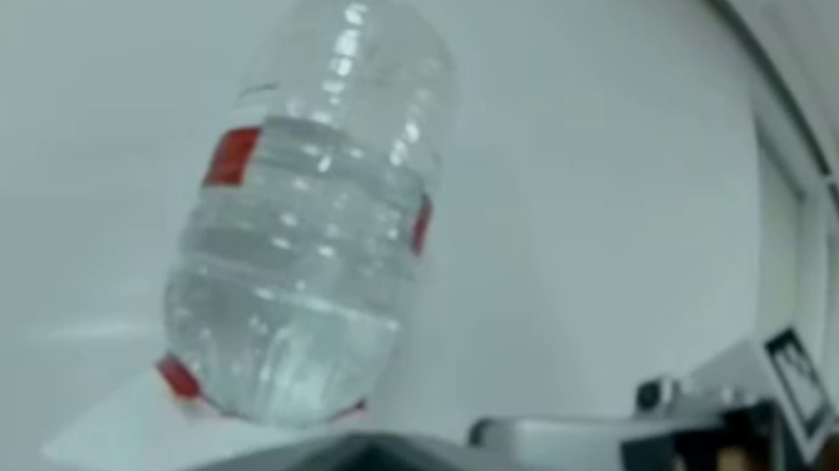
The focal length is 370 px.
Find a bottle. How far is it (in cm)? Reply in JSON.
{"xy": [292, 277], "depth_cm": 30.2}
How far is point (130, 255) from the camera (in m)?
0.51
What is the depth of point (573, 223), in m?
0.76
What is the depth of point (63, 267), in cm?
47.4
